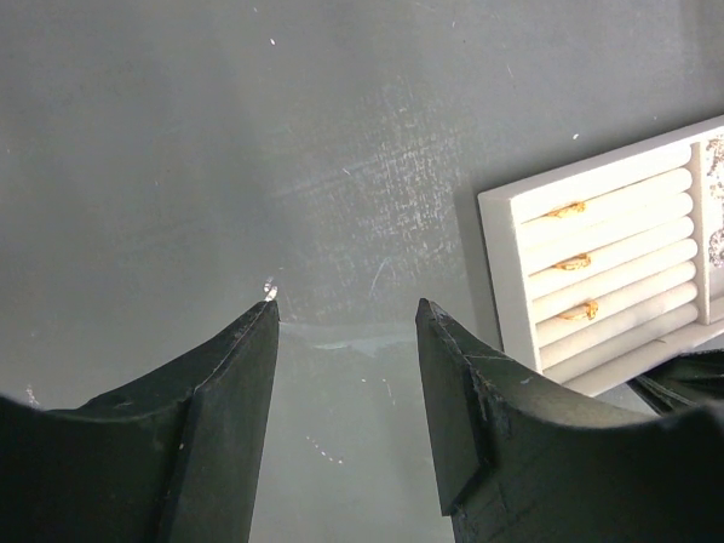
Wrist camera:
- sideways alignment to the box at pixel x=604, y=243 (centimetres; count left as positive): -15.4
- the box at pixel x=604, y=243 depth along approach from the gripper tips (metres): 0.105
